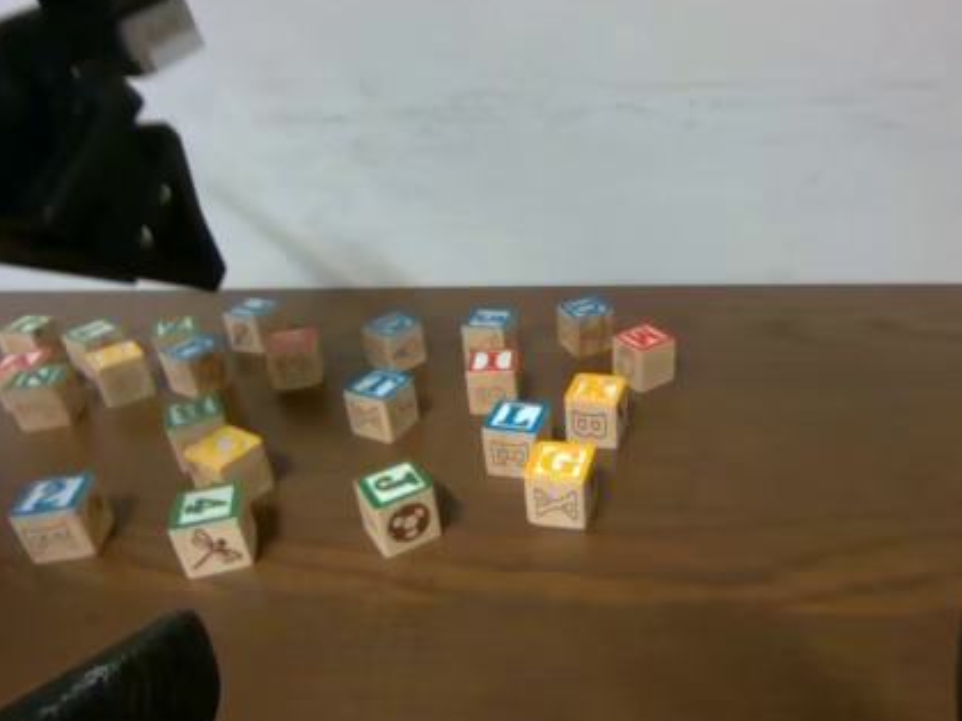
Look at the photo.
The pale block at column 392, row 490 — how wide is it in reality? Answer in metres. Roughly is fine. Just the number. 0.03
